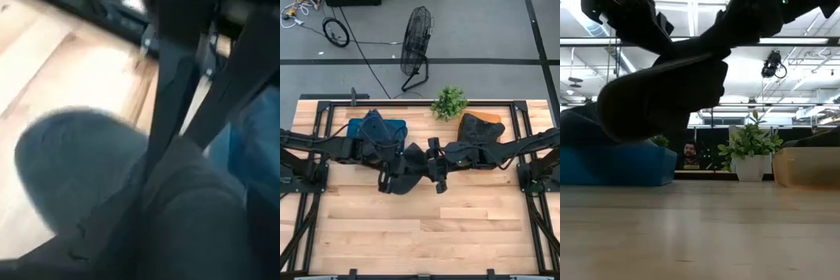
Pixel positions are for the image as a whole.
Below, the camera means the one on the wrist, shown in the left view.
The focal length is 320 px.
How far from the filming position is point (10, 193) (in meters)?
0.304

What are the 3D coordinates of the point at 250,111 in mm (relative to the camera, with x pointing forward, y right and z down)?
(315, 111, -28)

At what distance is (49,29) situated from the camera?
1.542 ft

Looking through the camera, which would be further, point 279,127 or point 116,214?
point 279,127

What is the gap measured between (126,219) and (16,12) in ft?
1.540

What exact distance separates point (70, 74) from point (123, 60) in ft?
0.303

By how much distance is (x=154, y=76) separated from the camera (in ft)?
1.588

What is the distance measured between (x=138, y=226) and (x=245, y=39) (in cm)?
8.2

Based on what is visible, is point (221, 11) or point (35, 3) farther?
point (35, 3)

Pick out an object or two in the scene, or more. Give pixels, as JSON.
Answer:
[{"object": "cloth", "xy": [149, 207]}]

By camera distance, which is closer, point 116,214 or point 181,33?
point 116,214

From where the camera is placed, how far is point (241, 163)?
32.6cm

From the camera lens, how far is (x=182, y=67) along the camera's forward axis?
0.428ft

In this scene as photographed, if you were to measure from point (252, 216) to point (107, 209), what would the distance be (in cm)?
4.6

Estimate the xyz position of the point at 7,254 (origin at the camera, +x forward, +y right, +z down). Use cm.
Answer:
(27.2, -10.8, 9.4)

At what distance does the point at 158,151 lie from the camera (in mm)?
134

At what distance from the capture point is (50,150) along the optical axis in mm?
171

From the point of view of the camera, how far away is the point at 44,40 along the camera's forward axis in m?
0.452
